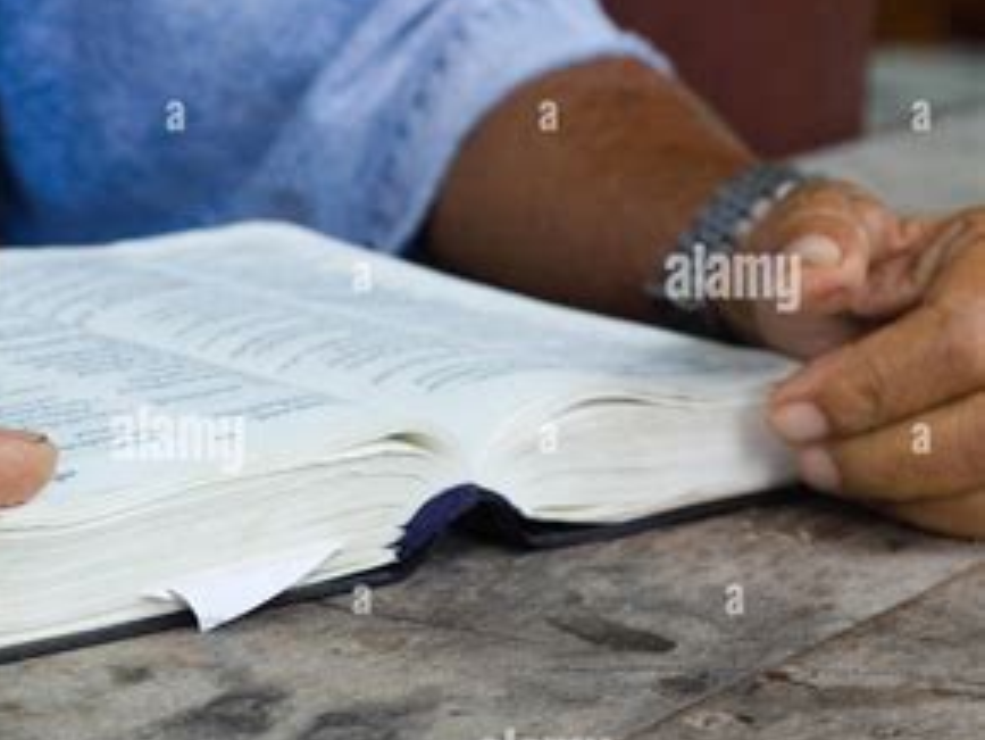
Estimate the distance between the camera and the wristwatch seen at [717, 243]. In cm, please.
The distance between the lens and the wristwatch seen at [717, 243] is 109.0 centimetres.

What distance separates the open book seen at [189, 431] from the camera, in cm?
The open book seen at [189, 431] appears at a camera distance of 89.5 centimetres.

